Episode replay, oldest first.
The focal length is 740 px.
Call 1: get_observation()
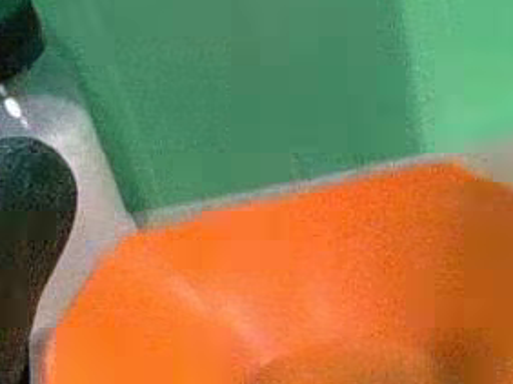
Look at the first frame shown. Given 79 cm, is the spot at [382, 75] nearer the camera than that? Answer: Yes.
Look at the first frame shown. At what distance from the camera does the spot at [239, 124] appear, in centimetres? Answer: About 41.3 cm.
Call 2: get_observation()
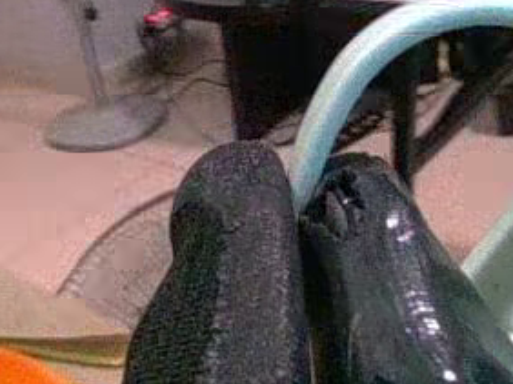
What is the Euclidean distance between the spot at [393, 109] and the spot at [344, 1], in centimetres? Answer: About 13.4 cm.
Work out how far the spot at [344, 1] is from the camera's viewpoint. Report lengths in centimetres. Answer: About 76.6 cm.
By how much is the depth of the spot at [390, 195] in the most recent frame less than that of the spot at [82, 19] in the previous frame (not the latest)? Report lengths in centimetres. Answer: 29.2 cm.
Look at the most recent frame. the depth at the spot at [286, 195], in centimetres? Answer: About 8.0 cm.
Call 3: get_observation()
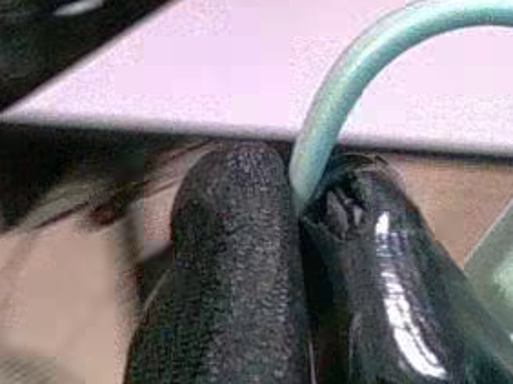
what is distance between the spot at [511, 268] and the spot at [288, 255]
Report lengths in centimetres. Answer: About 5.2 cm.
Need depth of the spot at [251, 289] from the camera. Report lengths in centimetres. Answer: About 6.5 cm.
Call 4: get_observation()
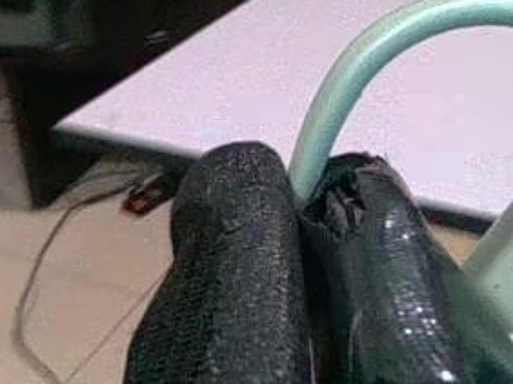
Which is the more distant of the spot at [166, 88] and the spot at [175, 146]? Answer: The spot at [166, 88].
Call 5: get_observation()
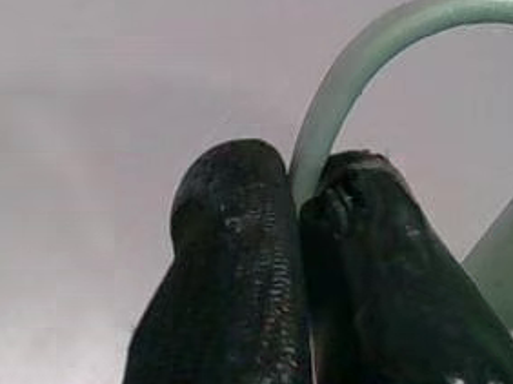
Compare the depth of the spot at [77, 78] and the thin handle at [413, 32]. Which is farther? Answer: The spot at [77, 78].
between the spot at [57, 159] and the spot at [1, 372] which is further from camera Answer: The spot at [57, 159].
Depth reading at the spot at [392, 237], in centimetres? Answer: About 7.5 cm.
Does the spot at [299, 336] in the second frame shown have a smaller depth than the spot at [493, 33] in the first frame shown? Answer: Yes.
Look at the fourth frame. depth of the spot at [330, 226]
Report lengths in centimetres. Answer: About 8.0 cm.
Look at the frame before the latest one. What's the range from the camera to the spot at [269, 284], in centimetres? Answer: About 6.8 cm.
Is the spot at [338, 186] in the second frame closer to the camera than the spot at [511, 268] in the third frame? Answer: Yes.
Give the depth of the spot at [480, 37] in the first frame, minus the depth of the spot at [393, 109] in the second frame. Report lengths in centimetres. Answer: -42.3 cm.
